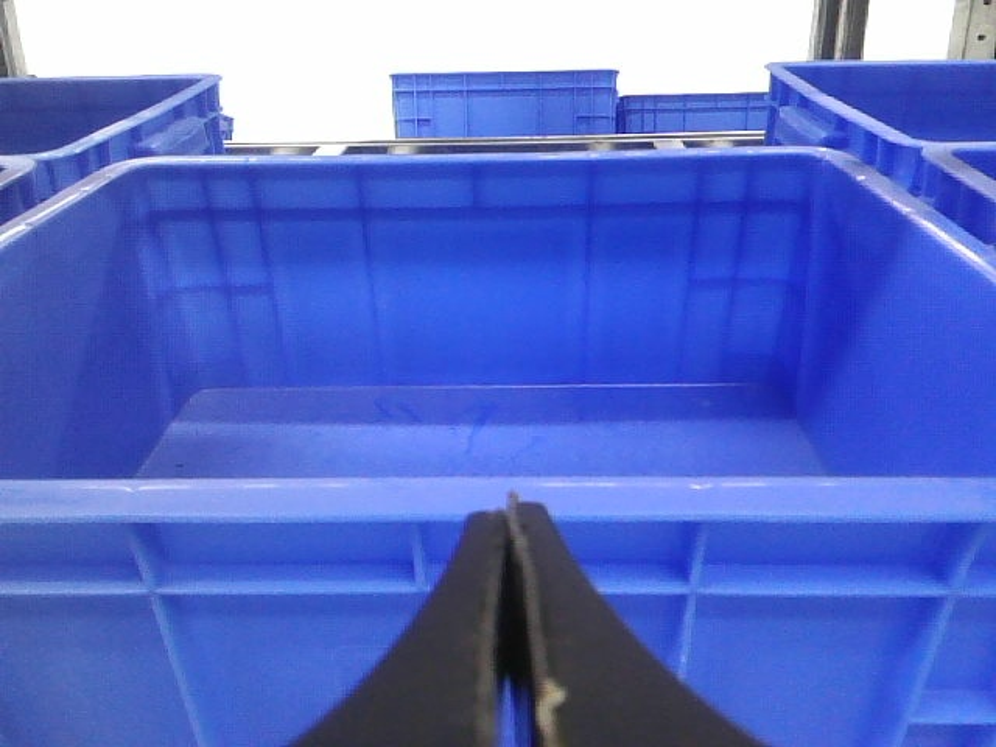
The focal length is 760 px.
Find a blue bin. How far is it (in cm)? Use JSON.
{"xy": [565, 101], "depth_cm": 145.6}
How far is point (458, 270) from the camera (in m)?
0.485
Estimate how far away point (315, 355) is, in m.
0.517
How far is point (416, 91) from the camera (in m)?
1.446
